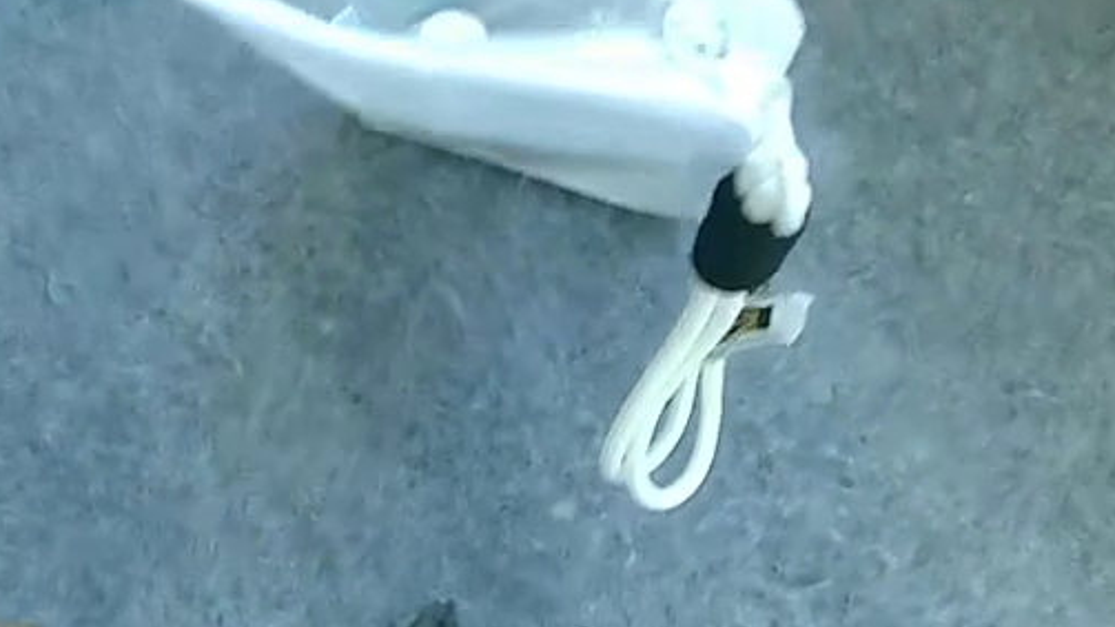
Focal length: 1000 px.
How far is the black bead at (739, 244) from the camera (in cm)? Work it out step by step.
Physical size ~ 1.8 cm
Edges: (703, 218), (774, 271)
Size in the image = sqrt((774 - 703)**2 + (271 - 218)**2) = 89 px
Depth = focal length * physical size / size in the image = 1000 * 1.8 / 89 = 20.2 cm
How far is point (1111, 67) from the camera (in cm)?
36.1
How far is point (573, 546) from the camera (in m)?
0.315
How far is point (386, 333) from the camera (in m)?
0.323
